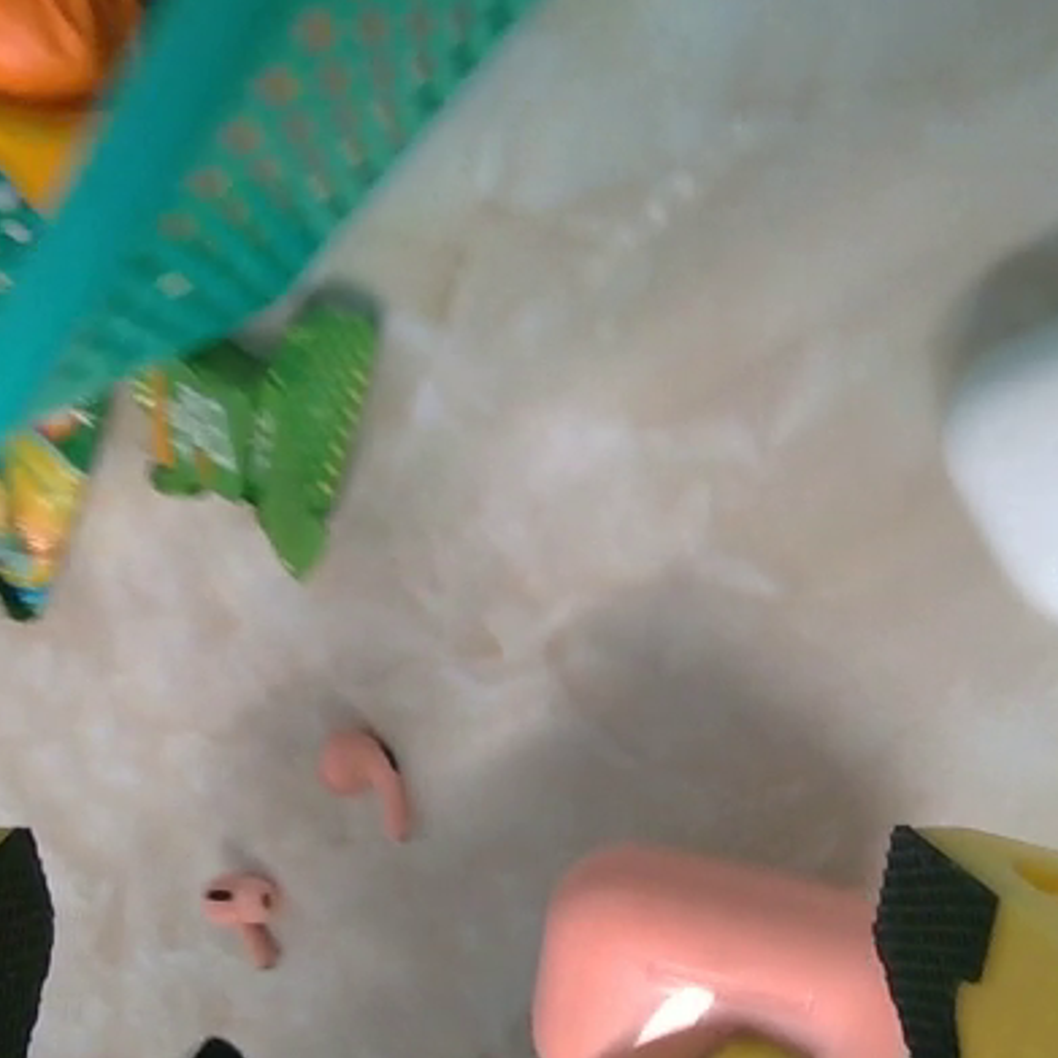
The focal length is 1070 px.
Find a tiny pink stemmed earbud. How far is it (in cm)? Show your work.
Position in the image: (361, 764)
Endpoints: (328, 744), (409, 807)
Size in pixels = sqrt((409 - 328)^2 + (807 - 744)^2) = 103 px
True size ≈ 2.6 cm
Distance = focal length * true size / size in pixels = 1070 * 2.6 / 103 = 27.0 cm
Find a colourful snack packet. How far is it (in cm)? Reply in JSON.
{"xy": [12, 529], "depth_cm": 33.1}
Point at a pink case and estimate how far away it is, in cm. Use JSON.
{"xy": [680, 953], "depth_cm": 16.7}
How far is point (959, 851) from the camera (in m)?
0.082
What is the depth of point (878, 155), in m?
0.173
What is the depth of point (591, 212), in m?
0.208
